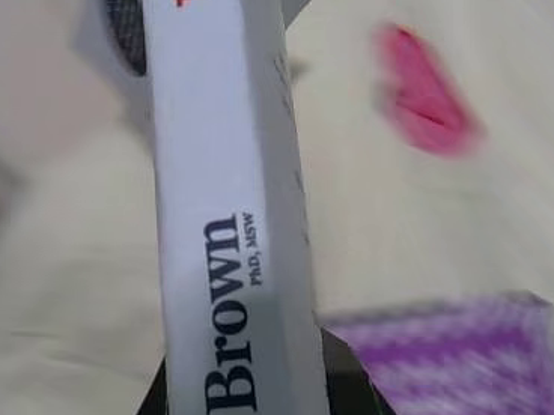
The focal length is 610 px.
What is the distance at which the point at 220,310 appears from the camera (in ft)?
0.215

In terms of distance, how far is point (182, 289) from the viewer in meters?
0.067

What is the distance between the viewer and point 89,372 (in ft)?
0.783

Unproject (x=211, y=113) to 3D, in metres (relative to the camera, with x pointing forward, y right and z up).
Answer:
(0.073, -0.008, 0.011)

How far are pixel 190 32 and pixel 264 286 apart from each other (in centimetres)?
3.3

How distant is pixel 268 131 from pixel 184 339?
26mm

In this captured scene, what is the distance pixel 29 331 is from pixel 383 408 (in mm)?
210

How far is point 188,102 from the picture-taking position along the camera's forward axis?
0.074 m

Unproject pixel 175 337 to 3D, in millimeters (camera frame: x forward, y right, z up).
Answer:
(66, -11, -14)

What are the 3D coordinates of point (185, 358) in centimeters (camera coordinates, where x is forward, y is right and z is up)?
(6.5, -1.0, -1.6)

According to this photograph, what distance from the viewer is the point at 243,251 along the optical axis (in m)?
0.067

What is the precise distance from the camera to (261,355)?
0.064 metres

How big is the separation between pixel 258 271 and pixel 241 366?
0.034 ft

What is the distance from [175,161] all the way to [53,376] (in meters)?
0.204

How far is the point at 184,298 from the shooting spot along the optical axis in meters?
0.067

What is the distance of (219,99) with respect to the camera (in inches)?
2.88

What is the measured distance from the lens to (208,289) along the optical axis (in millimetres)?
66
